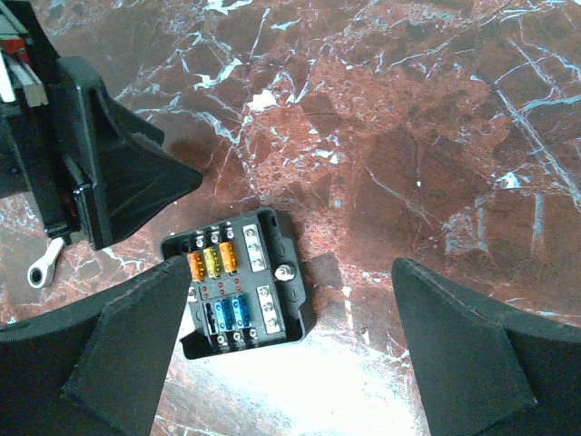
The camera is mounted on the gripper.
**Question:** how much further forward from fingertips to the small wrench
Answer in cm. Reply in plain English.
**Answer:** 8.4 centimetres in the pointing direction.

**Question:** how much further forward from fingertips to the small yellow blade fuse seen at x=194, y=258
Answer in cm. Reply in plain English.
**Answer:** 5.1 centimetres in the pointing direction.

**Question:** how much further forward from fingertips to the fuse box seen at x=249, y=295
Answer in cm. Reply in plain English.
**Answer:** 2.8 centimetres in the pointing direction.

